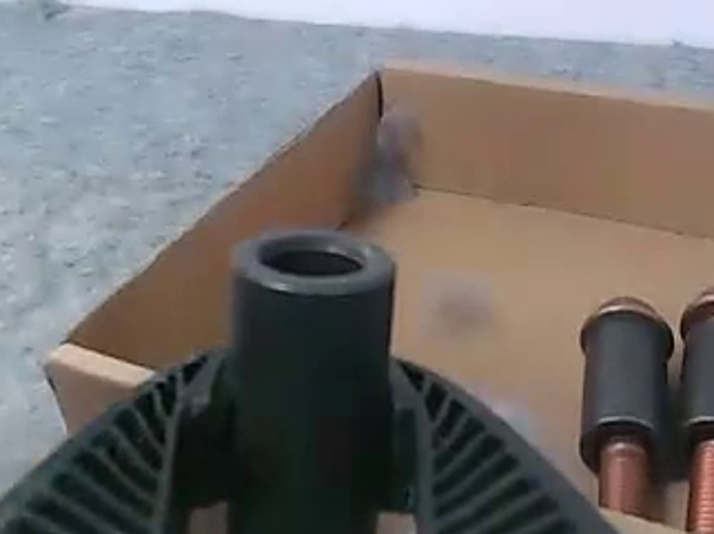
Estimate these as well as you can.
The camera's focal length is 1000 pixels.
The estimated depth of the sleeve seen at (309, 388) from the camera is 11.0 cm.
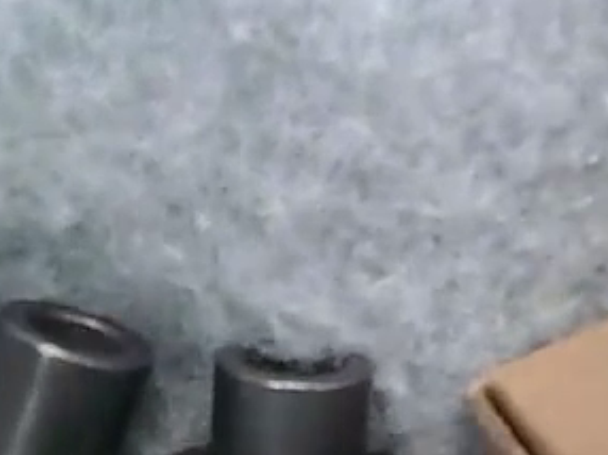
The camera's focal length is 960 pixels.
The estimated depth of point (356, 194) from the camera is 10.9 cm.
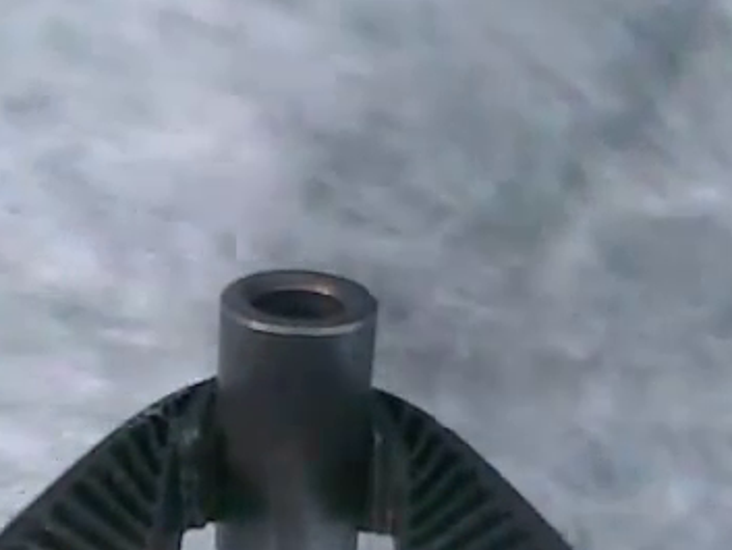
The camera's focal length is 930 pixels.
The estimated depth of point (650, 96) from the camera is 12.7 cm.
